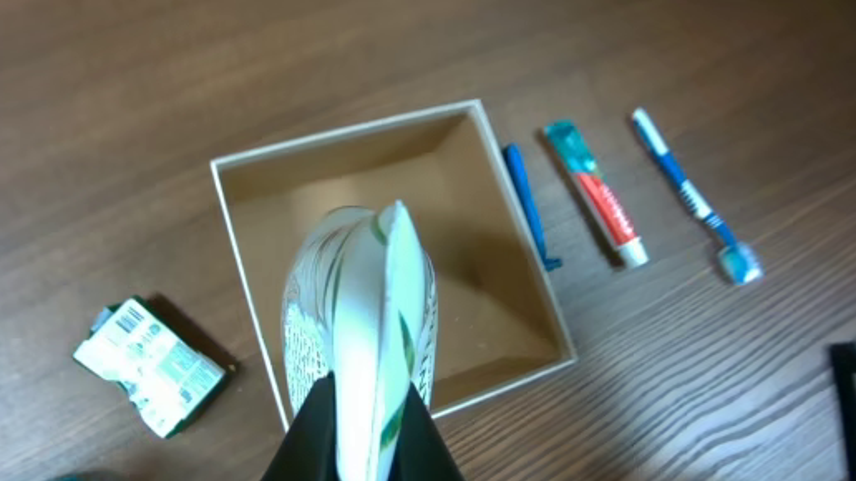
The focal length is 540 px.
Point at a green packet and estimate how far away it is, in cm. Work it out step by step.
Location: (133, 352)
Edge pixels: (96, 321), (197, 409)
Apparent span = √((197 − 96)² + (409 − 321)²) = 134 px
True span ≈ 9.3 cm
Depth = focal length × true span ÷ apparent span = 540 × 9.3 ÷ 134 = 37.5 cm
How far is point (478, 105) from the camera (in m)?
0.372
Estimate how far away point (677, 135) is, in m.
0.515
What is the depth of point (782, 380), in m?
0.473
